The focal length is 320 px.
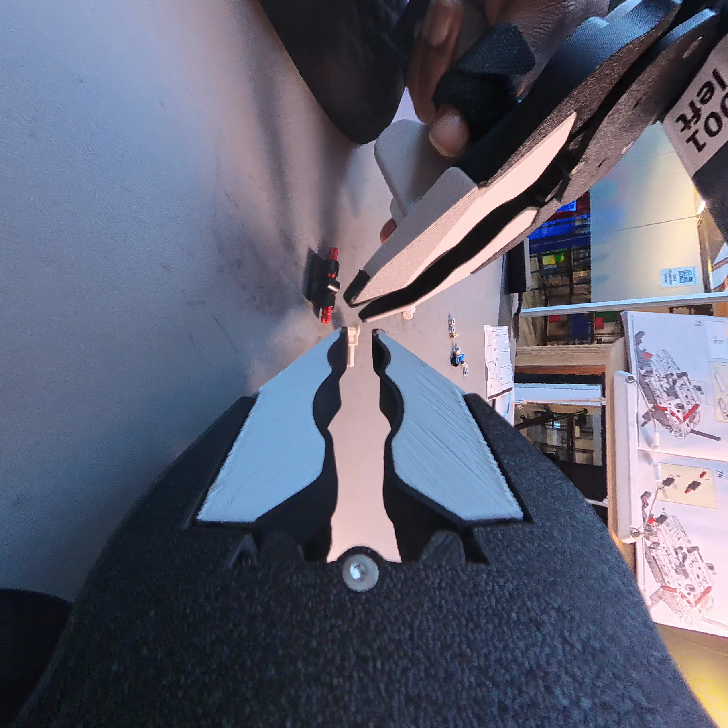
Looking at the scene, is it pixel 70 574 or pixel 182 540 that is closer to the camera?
pixel 182 540

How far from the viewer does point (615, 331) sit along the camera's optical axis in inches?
157.93

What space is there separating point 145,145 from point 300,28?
0.308 ft

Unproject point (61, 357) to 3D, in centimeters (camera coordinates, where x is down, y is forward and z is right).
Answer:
(-0.1, 8.0, -7.5)

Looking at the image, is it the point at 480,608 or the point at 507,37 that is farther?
the point at 507,37

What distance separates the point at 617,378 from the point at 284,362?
1.586ft

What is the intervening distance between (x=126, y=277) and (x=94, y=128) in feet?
0.126

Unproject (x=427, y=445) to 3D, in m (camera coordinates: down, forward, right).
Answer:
(0.020, 0.079, 0.016)

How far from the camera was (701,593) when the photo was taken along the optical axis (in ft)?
1.227

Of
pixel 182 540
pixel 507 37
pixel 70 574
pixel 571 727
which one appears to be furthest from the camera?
pixel 507 37

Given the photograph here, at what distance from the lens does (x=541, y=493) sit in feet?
0.224

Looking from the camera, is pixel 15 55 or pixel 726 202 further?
pixel 726 202

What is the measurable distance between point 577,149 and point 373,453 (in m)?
0.179

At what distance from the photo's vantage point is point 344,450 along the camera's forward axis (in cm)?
17.8

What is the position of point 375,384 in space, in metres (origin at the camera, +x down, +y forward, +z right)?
(0.013, 0.204, 0.007)

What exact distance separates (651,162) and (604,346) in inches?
124.63

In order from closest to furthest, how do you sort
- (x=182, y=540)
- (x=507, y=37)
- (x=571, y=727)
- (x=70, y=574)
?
1. (x=571, y=727)
2. (x=182, y=540)
3. (x=70, y=574)
4. (x=507, y=37)

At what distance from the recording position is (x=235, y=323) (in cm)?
12.1

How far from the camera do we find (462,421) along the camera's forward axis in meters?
0.087

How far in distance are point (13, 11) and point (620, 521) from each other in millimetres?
587

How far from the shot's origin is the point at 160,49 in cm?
10.0

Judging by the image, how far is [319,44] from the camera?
0.141m

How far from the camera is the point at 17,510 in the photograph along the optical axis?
0.240 feet
